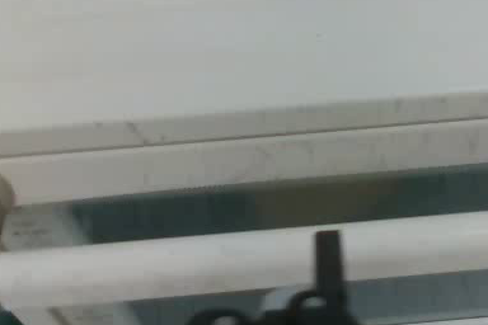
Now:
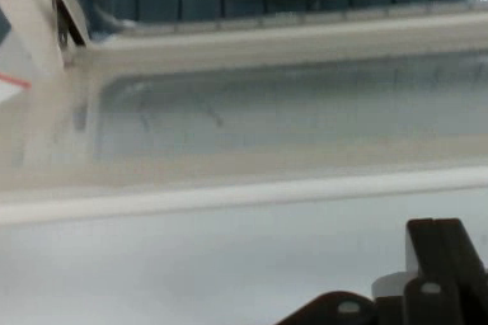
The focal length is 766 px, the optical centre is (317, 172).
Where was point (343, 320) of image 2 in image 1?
on the gripper
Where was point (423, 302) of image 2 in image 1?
on the gripper
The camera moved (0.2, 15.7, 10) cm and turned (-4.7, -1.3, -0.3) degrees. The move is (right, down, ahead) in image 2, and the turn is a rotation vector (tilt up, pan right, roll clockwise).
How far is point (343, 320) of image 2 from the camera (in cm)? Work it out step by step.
In image 1: it moves with the camera, so can't triangulate
Depth ≈ 13.7 cm
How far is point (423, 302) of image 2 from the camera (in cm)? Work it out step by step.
In image 1: it moves with the camera, so can't triangulate
Depth ≈ 14.1 cm
